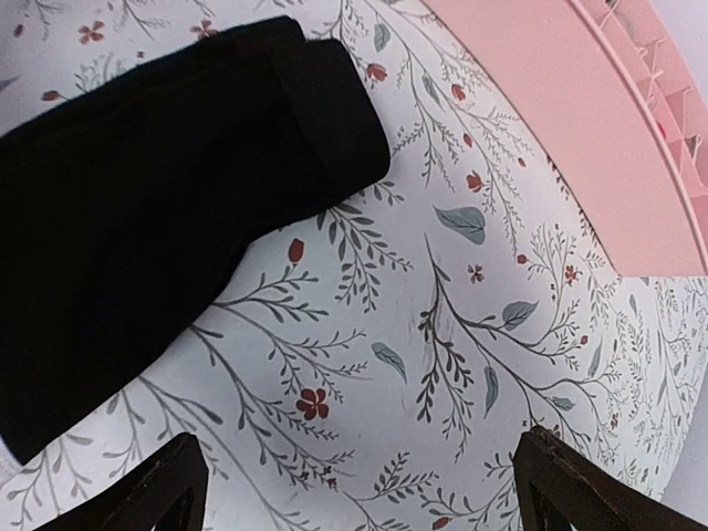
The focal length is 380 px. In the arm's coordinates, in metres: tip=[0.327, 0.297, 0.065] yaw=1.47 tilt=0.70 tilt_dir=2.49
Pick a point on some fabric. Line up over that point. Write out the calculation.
Fabric: pixel (599, 360)
Where the gripper would land: (305, 411)
Error right in the picture: about 0.214 m
Error up in the picture: about -0.002 m
Picture right, in the arm's axes = (cos(yaw), sin(yaw)) = (cos(1.47), sin(1.47)) = (0.101, 0.995)
Picture up, in the arm's axes = (-sin(yaw), cos(yaw)) = (-0.995, 0.101)
Move = error right * picture right + error up * picture up = 0.214 * (0.101, 0.995) + (-0.002) * (-0.995, 0.101) = (0.024, 0.213) m
Target = tip + move = (0.327, 0.297) + (0.024, 0.213) = (0.351, 0.510) m
Distance to move = sqrt(0.024^2 + 0.213^2) = 0.214 m
Lined up before the move (within 0.02 m)? 0.214 >= 0.02, so no
